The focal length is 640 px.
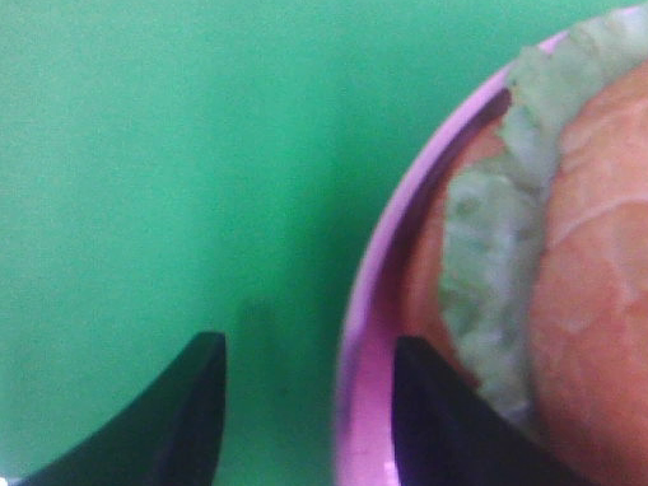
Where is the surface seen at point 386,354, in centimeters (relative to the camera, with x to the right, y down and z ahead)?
(1.3, 2.3, 13.5)

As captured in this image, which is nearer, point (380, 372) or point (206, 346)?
point (206, 346)

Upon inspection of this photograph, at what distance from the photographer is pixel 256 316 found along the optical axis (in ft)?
0.46

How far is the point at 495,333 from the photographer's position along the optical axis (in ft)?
0.34

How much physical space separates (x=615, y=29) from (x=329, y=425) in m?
0.10

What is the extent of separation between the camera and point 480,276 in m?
0.11

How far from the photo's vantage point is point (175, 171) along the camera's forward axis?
13.9cm

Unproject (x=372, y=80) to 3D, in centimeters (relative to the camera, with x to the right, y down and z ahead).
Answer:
(1.1, -3.8, 14.8)

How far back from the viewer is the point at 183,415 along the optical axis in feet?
0.28

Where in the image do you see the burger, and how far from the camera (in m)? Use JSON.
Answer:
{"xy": [620, 277], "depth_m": 0.088}

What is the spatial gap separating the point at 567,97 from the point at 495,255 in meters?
0.03

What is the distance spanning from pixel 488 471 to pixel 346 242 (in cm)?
7.3

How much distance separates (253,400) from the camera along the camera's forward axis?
5.50 inches

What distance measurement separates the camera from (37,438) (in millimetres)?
132

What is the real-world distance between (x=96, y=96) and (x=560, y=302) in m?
0.10

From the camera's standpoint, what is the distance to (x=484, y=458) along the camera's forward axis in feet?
0.27

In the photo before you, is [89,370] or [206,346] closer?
[206,346]
